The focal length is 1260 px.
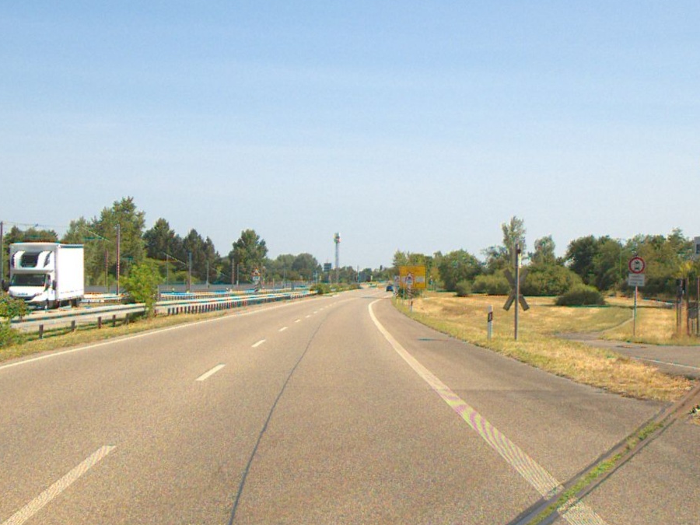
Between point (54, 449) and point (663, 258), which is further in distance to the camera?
point (663, 258)

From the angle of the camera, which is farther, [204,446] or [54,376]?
[54,376]

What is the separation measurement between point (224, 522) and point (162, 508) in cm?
63

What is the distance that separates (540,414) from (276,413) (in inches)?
114

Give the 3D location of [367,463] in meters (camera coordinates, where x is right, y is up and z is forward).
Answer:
(0.14, -1.52, 9.93)

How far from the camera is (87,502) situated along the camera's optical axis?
26.5 ft

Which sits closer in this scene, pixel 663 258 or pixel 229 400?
pixel 229 400

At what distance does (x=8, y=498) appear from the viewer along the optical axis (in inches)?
322

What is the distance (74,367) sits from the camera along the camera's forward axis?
20.1 metres

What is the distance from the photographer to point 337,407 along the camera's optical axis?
14369 mm

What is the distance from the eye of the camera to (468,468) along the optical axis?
9.85 meters

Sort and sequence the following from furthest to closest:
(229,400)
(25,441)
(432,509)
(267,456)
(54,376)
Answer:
(54,376) → (229,400) → (25,441) → (267,456) → (432,509)

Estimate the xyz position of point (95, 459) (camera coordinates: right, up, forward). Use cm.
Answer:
(-205, -151, 1007)

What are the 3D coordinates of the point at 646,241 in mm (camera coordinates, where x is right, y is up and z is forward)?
(10616, 720, 45189)

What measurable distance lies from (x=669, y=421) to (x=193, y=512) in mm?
7006

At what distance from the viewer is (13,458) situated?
10.0 meters

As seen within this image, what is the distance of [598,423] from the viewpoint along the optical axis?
13.0 m

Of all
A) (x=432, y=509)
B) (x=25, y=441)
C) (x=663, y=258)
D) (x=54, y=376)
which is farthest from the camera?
(x=663, y=258)

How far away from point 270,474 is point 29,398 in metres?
6.34

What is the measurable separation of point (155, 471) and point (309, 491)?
144cm

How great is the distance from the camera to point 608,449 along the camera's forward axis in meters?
11.1

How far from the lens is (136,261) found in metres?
51.4

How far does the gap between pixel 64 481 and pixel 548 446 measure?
4.44 m
